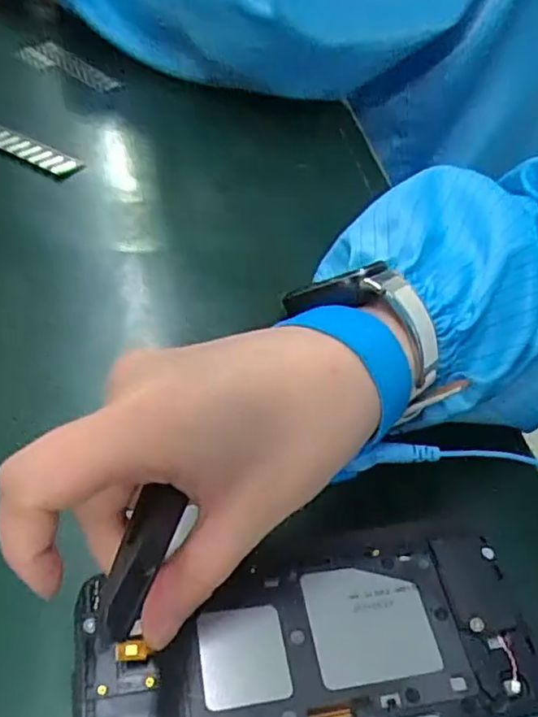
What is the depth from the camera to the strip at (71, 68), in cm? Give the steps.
Edges: (23, 46), (122, 85)
Real span parallel to the image plane ≈ 8.7 cm
Span in pixels = √((122 − 23)² + (85 − 46)²) = 106 px
Focal length ≈ 630 px
Depth = focal length × real span / span in pixels = 630 × 8.7 / 106 = 51.7 cm
